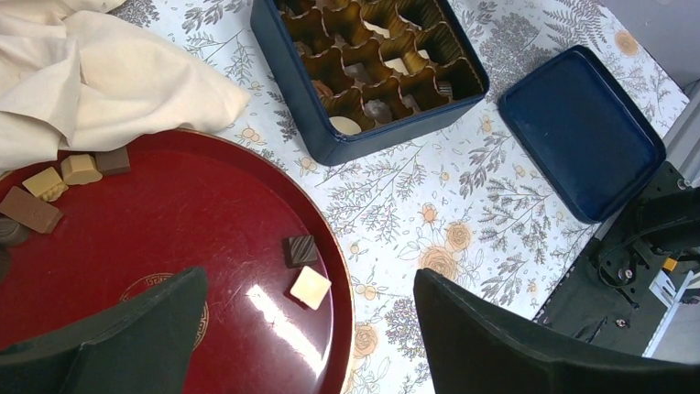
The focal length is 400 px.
Question: Someone wants to drag the red plate at (204, 208) to the blue box at (334, 147). Do they drag it right or left in the picture? Answer in JSON.
Answer: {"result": "right"}

Question: Does the blue box at (334, 147) need to move down or up in the image so that it reaches the red plate at (204, 208)? Answer in JSON.
Answer: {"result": "down"}

